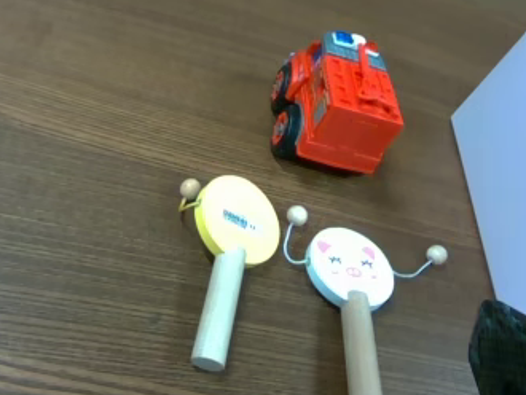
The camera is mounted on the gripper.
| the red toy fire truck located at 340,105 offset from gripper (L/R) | right: 63 mm |
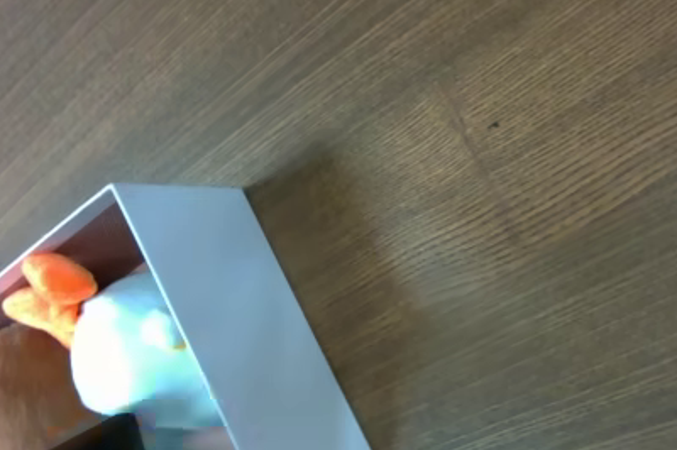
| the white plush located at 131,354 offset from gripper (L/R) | left: 149 mm |
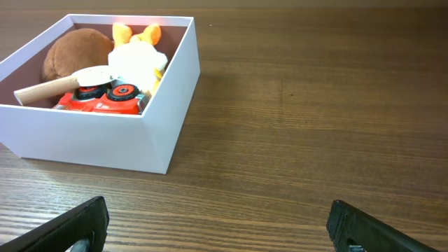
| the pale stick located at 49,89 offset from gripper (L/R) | left: 192 mm |
